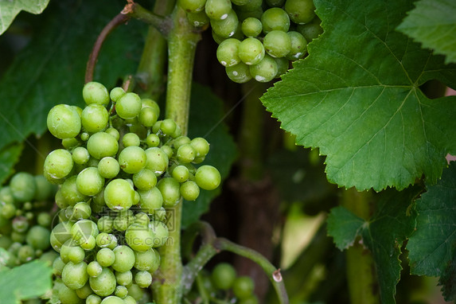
the green stem seen at <171, 248> distance from viewpoint (inches):
17.1
nearer to lens (the grape bunch seen at <115, 205> / the grape leaf seen at <217, 142>):
grape bunch
the point at <190, 178> depth value (inches):
16.4
the point at <399, 239> depth estimate (inches):
16.8
3D distance between the grape bunch seen at <115, 205> and the green stem seen at <171, 248> (inches):
2.2
distance between the point at <451, 207> and the grape leaf seen at <217, 142> (inches):
5.9
lens-to-point at <451, 207> distance (inches):
16.8
the point at <99, 137> distance from viewpoint (inches):
15.7
